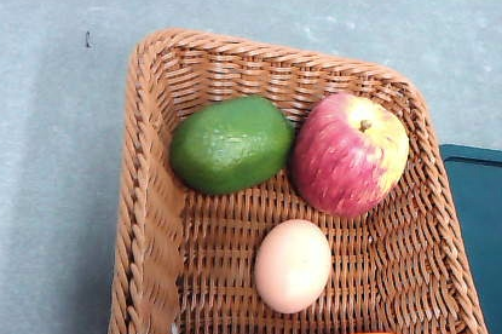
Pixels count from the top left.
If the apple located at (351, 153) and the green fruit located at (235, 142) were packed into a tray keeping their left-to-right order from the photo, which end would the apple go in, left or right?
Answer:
right
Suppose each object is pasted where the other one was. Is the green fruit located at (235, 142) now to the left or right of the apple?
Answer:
right
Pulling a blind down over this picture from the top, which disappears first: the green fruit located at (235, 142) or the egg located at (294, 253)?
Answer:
the green fruit
